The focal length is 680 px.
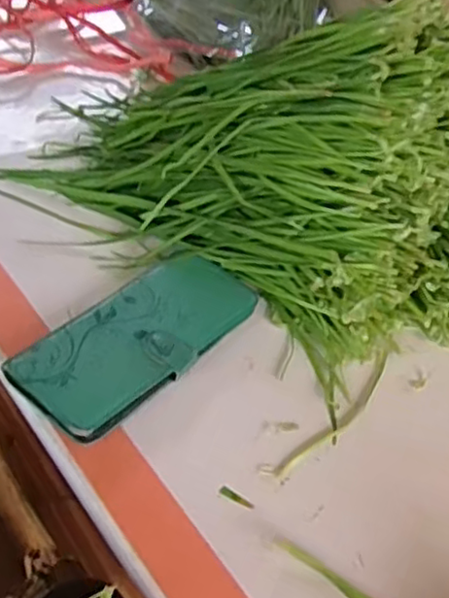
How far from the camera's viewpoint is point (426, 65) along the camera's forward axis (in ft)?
1.402

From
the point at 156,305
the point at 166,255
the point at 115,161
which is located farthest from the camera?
the point at 115,161

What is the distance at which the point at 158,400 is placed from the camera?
0.421 m

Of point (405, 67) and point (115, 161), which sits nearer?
point (405, 67)

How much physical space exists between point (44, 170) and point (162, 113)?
0.366 feet

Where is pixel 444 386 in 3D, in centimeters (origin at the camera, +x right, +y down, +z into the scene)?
(14.8, 5.9, 44.8)

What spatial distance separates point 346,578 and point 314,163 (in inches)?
9.86

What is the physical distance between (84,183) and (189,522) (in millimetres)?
300

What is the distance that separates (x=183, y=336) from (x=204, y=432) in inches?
2.71

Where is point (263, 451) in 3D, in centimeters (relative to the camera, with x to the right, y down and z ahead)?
(2.4, 9.2, 40.5)

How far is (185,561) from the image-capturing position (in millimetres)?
357

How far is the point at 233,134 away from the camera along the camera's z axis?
1.605 ft

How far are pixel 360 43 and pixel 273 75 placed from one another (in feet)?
0.218

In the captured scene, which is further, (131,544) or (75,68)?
(75,68)

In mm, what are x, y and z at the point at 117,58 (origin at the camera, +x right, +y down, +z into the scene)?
(-110, -246, 706)

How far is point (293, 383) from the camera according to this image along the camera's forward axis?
0.441m

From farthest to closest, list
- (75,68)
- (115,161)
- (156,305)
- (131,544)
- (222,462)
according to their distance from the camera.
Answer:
(75,68)
(115,161)
(156,305)
(222,462)
(131,544)

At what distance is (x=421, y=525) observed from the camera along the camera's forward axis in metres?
0.380

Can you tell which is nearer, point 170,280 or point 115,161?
point 170,280

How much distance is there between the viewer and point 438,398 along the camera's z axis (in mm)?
441

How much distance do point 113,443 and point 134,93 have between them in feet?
1.286

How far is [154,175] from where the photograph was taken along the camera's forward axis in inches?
20.48

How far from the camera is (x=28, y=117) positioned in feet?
2.096
